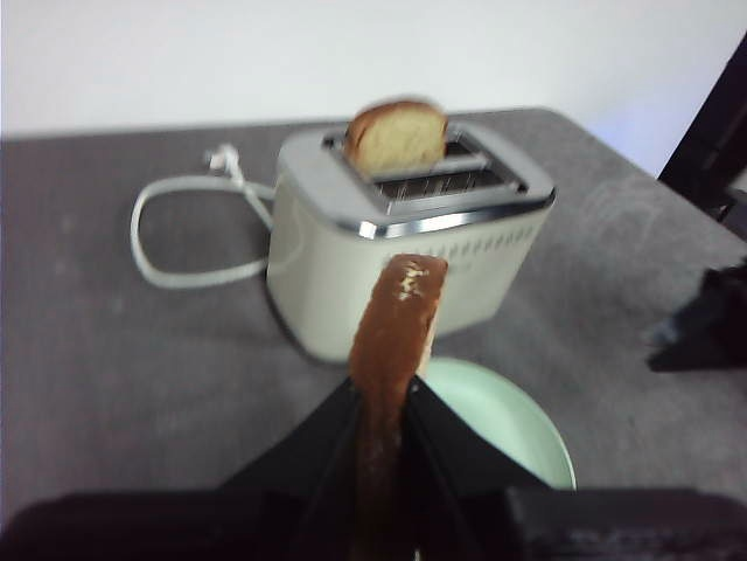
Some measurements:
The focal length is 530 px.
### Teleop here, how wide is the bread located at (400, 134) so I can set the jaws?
approximately 6.0 cm

